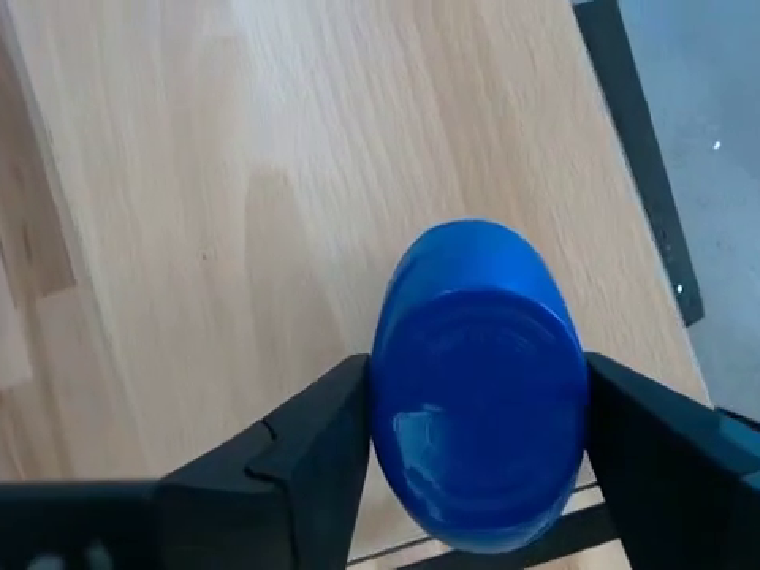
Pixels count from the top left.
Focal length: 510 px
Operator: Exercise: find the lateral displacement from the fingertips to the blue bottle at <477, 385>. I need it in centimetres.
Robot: The lateral shift required before the jaws line up with the blue bottle at <477, 385> is 0.3 cm left.
